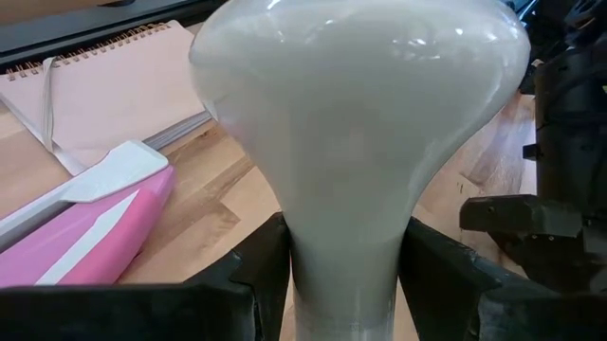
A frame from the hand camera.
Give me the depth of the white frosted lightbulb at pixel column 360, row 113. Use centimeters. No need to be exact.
7
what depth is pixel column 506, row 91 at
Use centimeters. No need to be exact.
7
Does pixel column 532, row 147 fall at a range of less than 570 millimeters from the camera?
Yes.
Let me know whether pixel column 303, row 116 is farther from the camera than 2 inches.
Yes.
